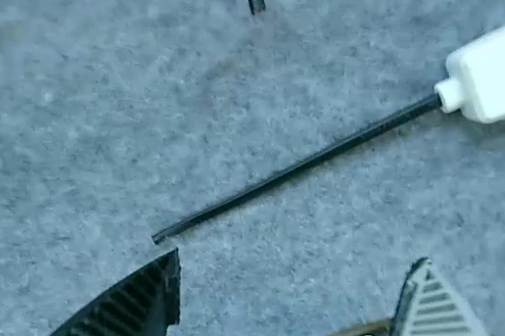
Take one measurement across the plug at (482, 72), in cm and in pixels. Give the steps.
Real size ≈ 3.0 cm
Edge pixels: (482, 37), (482, 123)
Size in pixels = 123 − 37 = 86 px
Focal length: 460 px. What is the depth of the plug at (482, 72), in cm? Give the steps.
Depth = focal length × real size / size in pixels = 460 × 3.0 / 86 = 16.0 cm
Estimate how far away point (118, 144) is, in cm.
20.3
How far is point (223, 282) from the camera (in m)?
0.214
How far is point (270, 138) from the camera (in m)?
0.194
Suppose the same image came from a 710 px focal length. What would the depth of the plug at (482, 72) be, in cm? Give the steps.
Depth = focal length × real size / size in pixels = 710 × 3.0 / 86 = 24.8 cm
